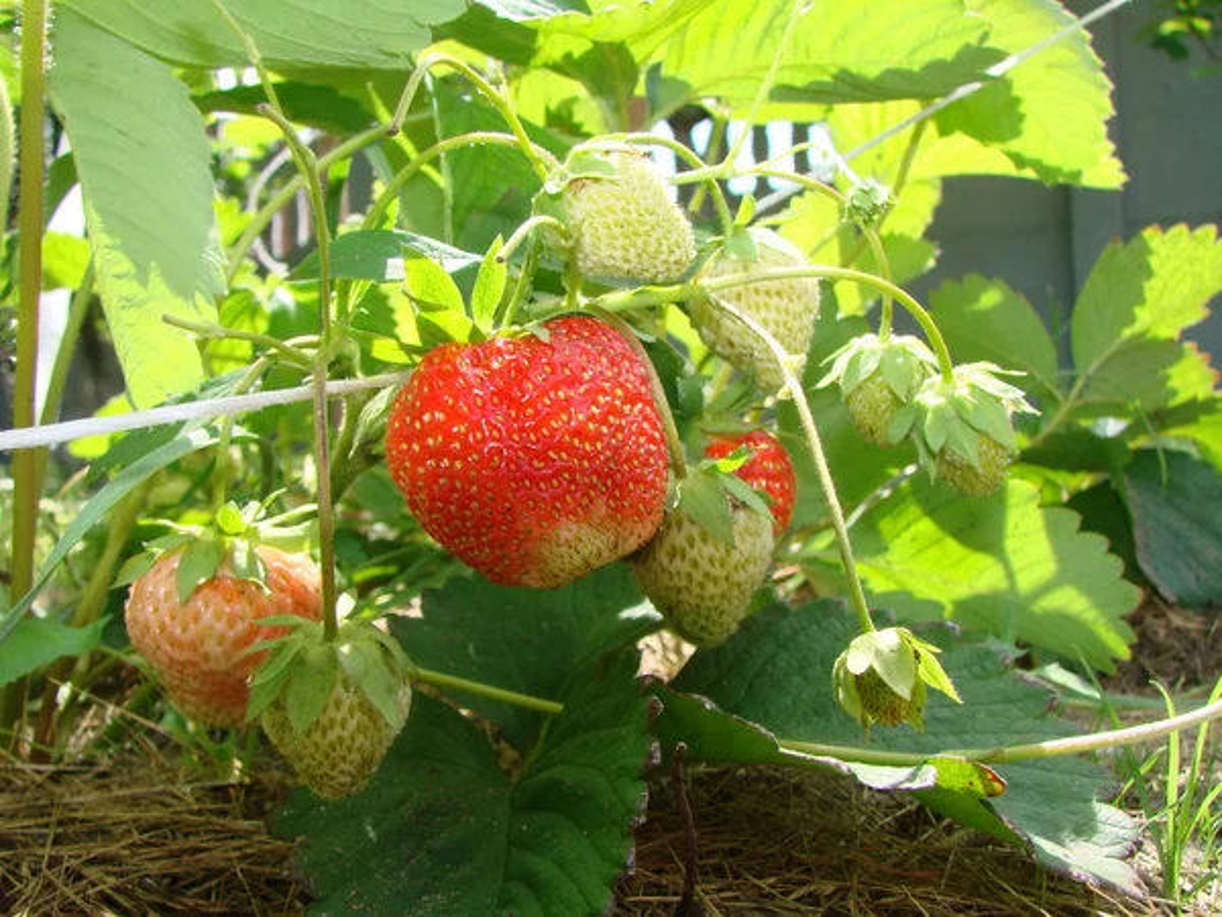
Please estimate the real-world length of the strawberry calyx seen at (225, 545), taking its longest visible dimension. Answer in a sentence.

I'd guess 3.5 cm.

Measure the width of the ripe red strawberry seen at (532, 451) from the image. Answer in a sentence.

I'd say 4.4 cm.

